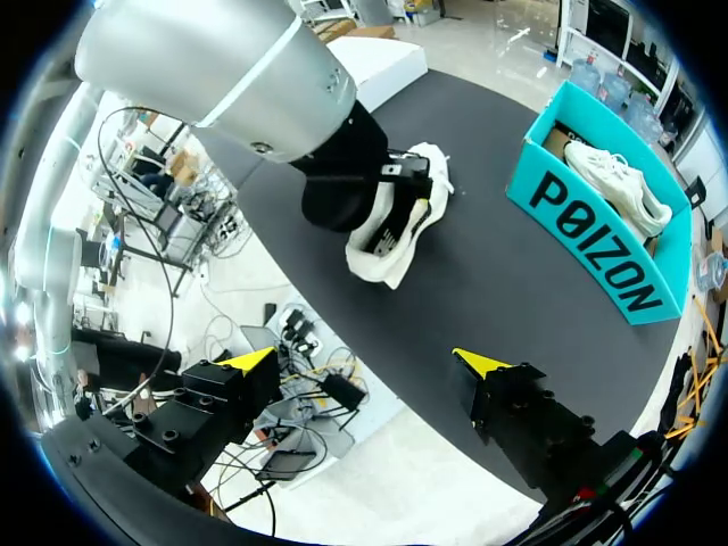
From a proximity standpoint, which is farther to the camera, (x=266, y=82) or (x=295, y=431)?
(x=295, y=431)

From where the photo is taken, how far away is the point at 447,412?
334 millimetres

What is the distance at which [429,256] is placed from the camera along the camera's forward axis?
0.41 m

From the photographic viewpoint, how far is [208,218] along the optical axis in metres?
1.65

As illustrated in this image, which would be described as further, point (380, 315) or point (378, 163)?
point (380, 315)

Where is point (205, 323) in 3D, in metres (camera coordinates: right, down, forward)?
(-1.257, 0.431, 1.547)

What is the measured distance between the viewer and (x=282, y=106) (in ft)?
0.35

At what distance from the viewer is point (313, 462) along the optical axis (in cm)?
75.5

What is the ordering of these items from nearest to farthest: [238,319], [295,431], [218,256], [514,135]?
[514,135] → [295,431] → [238,319] → [218,256]

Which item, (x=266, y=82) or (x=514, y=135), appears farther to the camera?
(x=514, y=135)

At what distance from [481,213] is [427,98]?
0.36 m

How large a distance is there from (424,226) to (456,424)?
0.35 meters

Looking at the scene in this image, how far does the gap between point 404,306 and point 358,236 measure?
140 mm

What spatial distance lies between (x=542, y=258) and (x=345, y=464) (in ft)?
4.54

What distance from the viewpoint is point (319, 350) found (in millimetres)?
1097

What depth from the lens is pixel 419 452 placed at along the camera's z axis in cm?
94.1

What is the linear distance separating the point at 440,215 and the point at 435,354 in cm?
23.9

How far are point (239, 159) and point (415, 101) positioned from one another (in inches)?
22.49

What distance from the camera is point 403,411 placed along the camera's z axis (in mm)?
1017

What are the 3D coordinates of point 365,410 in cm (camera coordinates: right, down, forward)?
(-0.2, 65.7, 98.1)

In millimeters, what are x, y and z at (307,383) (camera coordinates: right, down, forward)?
(-286, 565, 1061)

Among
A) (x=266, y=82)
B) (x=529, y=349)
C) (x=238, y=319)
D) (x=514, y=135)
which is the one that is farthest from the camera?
(x=238, y=319)

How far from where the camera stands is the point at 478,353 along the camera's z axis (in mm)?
345
